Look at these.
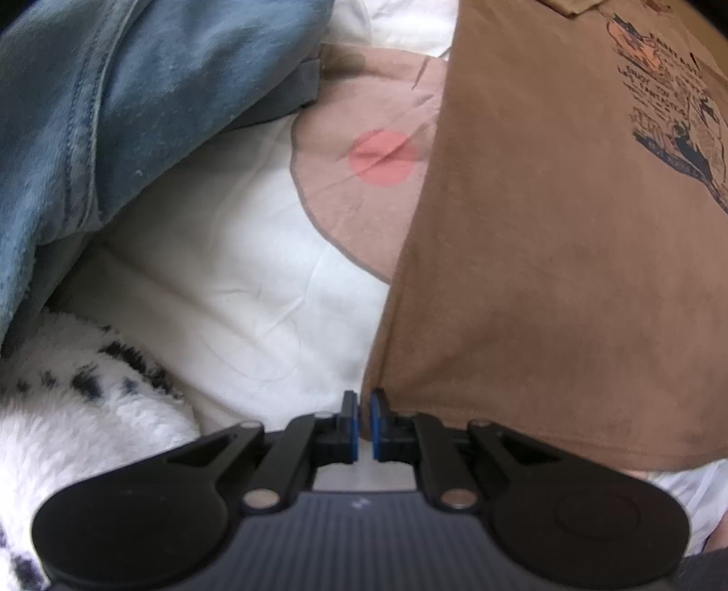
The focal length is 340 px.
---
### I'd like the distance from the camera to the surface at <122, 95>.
0.080 meters

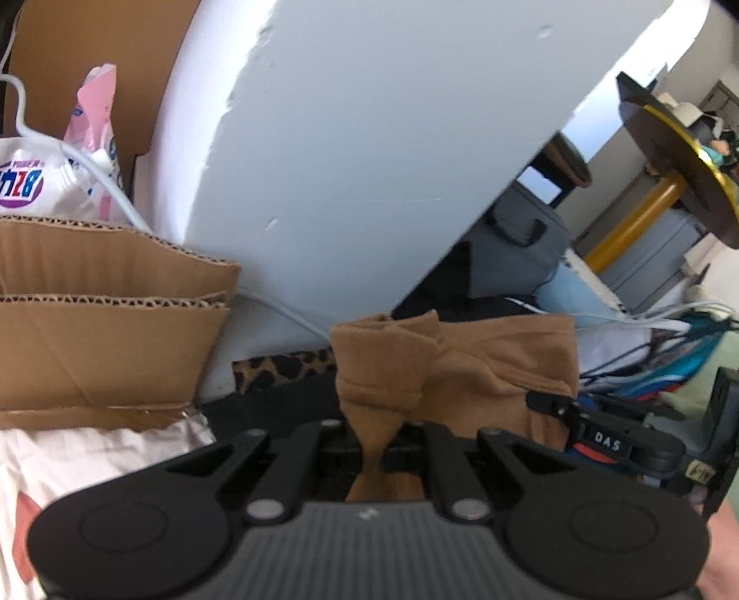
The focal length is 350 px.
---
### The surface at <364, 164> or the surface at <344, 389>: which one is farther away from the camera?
The surface at <364, 164>

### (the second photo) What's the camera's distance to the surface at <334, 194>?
0.217 meters

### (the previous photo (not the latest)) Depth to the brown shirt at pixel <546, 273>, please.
0.163 meters

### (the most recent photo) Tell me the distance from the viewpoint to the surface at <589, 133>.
1.499 meters

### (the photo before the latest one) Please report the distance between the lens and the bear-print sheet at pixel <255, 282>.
0.158 meters

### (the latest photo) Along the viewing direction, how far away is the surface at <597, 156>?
1.529 meters

